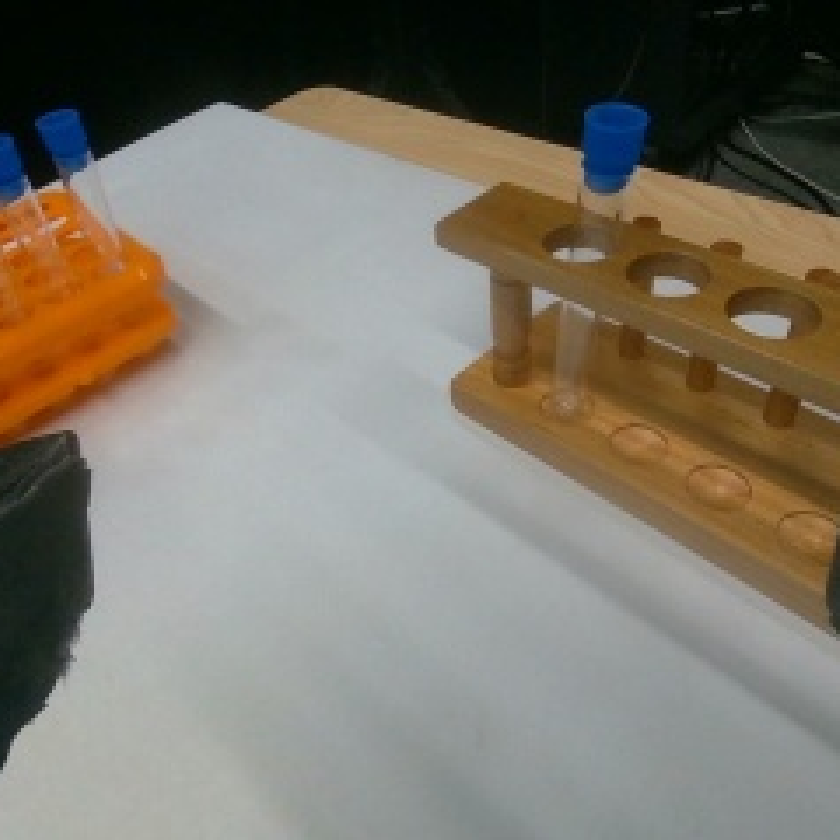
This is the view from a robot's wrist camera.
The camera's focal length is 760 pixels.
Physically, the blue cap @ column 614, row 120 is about 0.9 inches in length.
